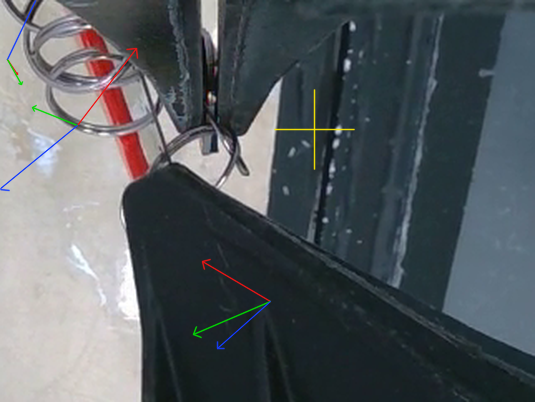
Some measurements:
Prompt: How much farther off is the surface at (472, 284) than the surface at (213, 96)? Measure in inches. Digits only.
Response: 14.9

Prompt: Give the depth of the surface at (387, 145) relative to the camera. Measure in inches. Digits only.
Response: 17.4

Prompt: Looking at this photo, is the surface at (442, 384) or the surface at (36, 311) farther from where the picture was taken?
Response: surface at (36, 311)

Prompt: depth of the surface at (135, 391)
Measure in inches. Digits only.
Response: 16.9

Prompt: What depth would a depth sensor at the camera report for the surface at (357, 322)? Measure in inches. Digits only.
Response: 3.6

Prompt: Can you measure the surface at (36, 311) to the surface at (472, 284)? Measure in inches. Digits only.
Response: 12.5

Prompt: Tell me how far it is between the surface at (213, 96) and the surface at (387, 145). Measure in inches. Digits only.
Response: 12.8

